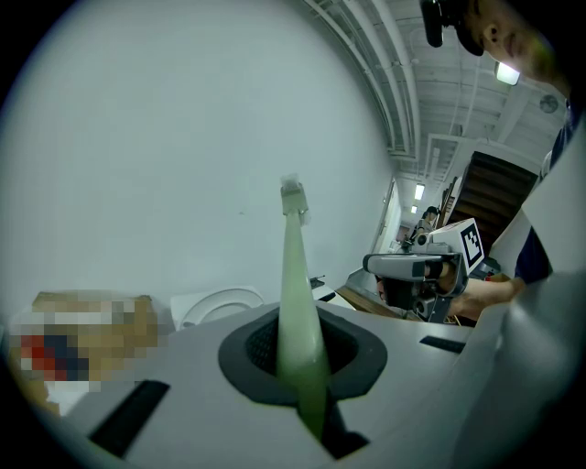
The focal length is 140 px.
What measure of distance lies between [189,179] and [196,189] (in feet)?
0.14

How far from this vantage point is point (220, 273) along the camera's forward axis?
59.8 centimetres

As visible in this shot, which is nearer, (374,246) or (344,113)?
(344,113)

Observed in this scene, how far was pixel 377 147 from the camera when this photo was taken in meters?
1.49

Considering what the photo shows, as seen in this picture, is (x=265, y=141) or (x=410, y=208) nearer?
(x=265, y=141)

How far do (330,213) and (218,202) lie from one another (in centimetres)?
85.1

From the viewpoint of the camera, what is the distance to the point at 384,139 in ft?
5.20

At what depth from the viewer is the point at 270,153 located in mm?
594

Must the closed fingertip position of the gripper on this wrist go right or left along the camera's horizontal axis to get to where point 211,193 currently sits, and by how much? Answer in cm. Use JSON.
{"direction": "left", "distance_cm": 32.1}

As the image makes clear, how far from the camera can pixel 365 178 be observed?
144.4cm

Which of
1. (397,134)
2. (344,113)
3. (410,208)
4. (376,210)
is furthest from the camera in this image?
(410,208)

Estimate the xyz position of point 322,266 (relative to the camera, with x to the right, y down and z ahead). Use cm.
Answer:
(28.4, 31.6, 130.1)

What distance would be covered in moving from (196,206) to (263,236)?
1.157 ft

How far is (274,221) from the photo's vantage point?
735 millimetres

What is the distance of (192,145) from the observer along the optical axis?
1.217ft

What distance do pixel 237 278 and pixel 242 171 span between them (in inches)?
20.56

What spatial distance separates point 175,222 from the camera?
413 mm

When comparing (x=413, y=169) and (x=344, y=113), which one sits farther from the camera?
(x=413, y=169)

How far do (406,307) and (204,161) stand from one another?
68.0cm

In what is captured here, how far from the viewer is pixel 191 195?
1.409 ft

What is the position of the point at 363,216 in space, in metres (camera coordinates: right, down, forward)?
(0.913, -0.220, 1.696)

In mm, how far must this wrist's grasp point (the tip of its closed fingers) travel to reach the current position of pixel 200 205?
528

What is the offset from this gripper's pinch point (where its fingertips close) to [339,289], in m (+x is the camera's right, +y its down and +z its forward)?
(0.659, 0.756, 1.769)

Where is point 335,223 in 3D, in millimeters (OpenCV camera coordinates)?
(382, -93, 1218)

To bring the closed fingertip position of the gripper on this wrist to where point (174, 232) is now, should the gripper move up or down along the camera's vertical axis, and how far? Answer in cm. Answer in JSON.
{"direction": "up", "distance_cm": 5.8}

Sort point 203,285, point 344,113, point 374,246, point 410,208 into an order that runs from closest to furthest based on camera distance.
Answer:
1. point 203,285
2. point 344,113
3. point 374,246
4. point 410,208

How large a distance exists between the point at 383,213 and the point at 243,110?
2.91m
